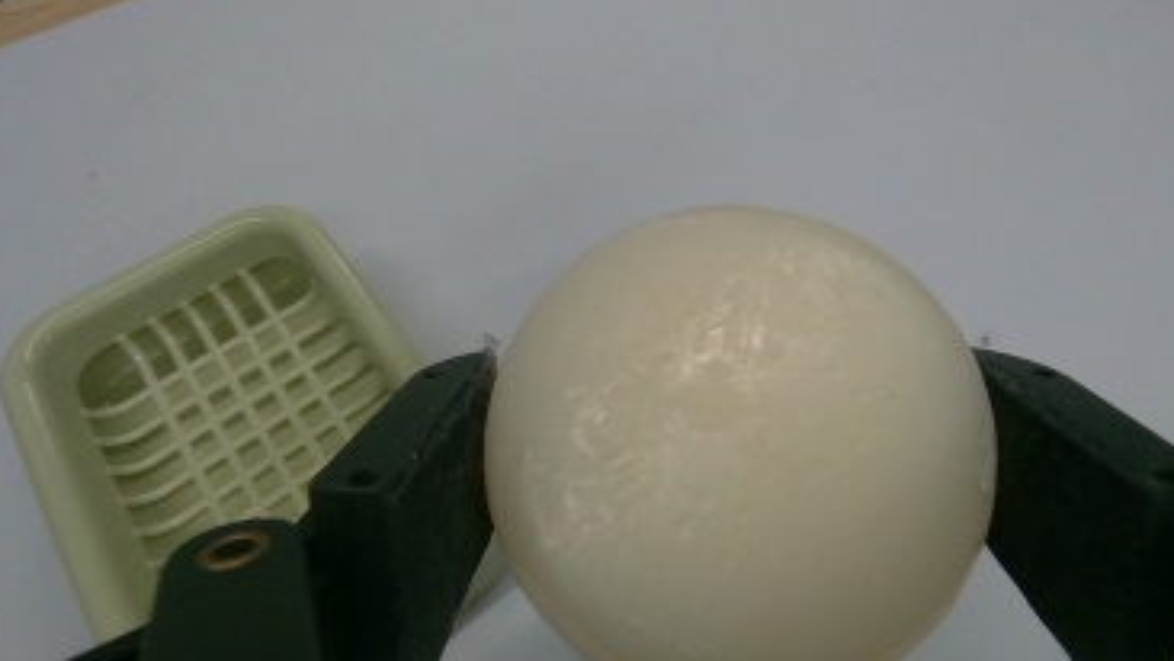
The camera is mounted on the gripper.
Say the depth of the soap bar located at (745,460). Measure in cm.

About 7.5 cm.

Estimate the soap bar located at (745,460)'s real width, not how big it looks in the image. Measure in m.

roughly 0.060 m

